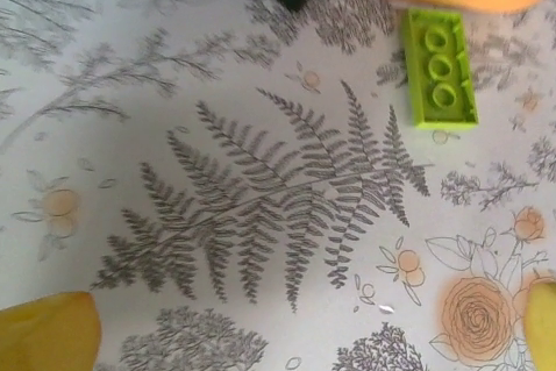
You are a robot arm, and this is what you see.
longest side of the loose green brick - 65 mm
